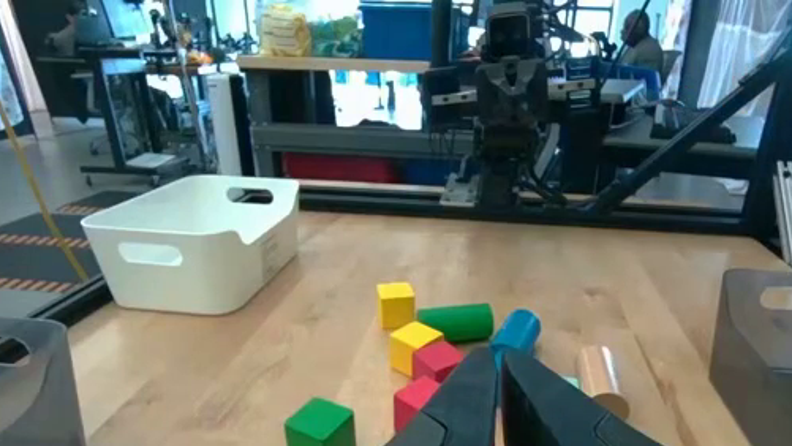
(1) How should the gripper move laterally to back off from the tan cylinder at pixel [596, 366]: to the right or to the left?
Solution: left
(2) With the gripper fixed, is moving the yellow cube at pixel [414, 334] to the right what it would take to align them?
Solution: Yes
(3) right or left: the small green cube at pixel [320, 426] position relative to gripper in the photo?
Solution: left
